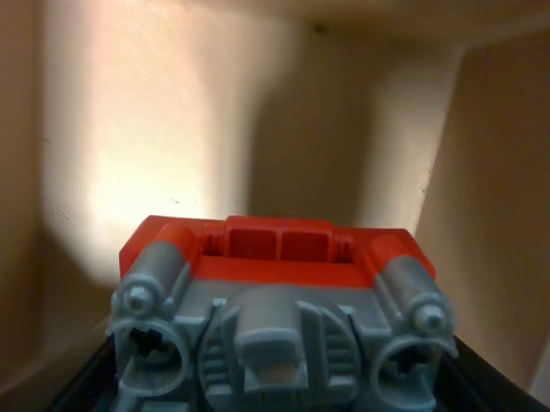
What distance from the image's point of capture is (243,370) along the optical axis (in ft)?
0.213

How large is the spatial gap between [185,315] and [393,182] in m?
0.130

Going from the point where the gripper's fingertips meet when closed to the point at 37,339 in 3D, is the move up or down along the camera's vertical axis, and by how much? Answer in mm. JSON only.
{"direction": "down", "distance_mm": 33}

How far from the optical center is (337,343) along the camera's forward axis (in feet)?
0.218

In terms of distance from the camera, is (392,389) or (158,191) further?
(158,191)

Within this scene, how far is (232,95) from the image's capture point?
16.2cm

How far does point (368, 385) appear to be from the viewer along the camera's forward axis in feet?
0.223

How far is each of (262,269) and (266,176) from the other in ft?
0.303

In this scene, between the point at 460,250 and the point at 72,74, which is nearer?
the point at 460,250

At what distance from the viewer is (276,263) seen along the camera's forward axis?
0.086m

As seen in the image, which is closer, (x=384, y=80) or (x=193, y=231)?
(x=193, y=231)

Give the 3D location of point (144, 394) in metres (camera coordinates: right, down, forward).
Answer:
(-0.023, 0.034, 0.066)

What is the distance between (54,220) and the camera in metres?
0.177

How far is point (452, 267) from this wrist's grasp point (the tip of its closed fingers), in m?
0.084

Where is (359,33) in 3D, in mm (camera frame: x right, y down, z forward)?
(35, -72, 155)

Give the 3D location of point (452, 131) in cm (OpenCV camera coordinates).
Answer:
(7.5, -3.2, 15.8)

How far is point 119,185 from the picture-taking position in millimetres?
172

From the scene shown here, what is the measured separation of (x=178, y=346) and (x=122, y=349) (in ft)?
0.036

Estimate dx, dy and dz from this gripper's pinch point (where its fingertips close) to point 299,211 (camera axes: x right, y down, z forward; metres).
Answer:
(0.013, -0.032, 0.080)

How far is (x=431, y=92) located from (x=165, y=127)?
0.118 metres

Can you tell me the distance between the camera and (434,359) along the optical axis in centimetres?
6.8

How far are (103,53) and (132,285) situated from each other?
131 millimetres

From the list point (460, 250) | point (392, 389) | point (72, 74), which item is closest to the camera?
point (392, 389)

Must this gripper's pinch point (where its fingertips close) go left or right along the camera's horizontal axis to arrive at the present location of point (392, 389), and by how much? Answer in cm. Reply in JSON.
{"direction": "right", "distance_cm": 2.4}

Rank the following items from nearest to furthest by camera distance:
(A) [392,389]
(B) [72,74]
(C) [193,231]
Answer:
(A) [392,389] → (C) [193,231] → (B) [72,74]

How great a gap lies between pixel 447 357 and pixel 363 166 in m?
0.110

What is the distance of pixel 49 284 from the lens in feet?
0.609
